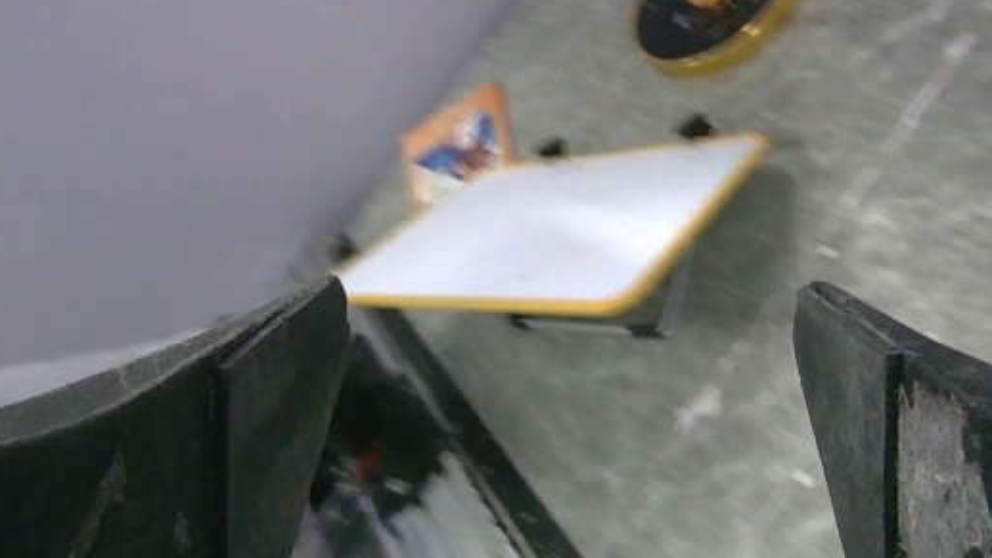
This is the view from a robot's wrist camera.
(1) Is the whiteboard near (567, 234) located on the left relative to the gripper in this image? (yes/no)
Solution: yes
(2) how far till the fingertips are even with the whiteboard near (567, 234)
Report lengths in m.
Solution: about 0.210 metres
